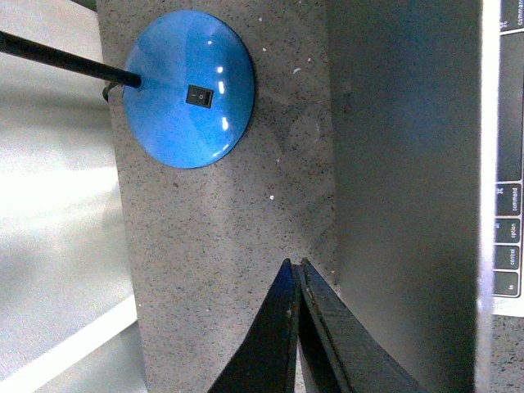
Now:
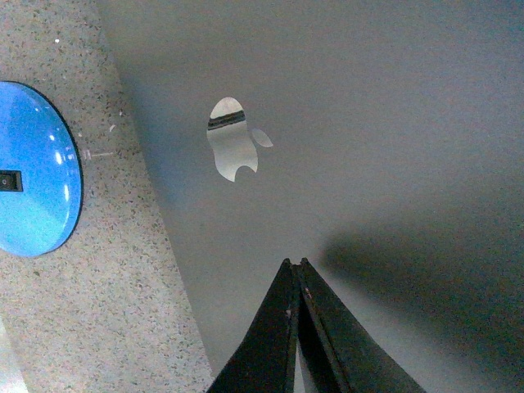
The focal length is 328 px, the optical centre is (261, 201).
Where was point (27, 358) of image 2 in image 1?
[142, 258]
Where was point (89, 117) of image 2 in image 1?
[276, 57]
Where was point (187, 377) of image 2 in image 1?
hidden
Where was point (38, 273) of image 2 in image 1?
[176, 185]
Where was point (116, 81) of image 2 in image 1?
[314, 31]
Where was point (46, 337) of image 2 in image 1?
[167, 242]
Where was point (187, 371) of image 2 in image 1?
hidden
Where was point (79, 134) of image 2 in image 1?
[261, 70]
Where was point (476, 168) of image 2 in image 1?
out of view
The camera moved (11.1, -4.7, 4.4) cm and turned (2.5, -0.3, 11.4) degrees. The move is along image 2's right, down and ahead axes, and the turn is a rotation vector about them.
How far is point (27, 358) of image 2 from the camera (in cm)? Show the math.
Match in image 1: (142, 258)
Lens distortion: small
Corrected for the turn = (142, 258) rotated by (-2.5, 0.3, -11.4) degrees = (158, 295)
Shift in x = 158 − 27 = 131 px
Pixels from centre = 158 − 261 = -103 px
Depth = (focal length × move right − pixels from centre × move ahead) / shift = (328 × 11.1 − (-103) × 4.4) / 131 = (3640.8 − (-453.2)) / 131 = 4094 / 131 = 31.3 cm
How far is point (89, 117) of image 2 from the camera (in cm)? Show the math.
Match in image 1: (276, 57)
Lens distortion: small
Corrected for the turn = (276, 57) rotated by (-2.5, 0.3, -11.4) degrees = (251, 73)
Shift in x = 251 − 89 = 162 px
Pixels from centre = 251 − 261 = -10 px
Depth = (focal length × move right − pixels from centre × move ahead) / shift = (328 × 11.1 − (-10) × 4.4) / 162 = (3640.8 − (-44)) / 162 = 3684.8 / 162 = 22.7 cm
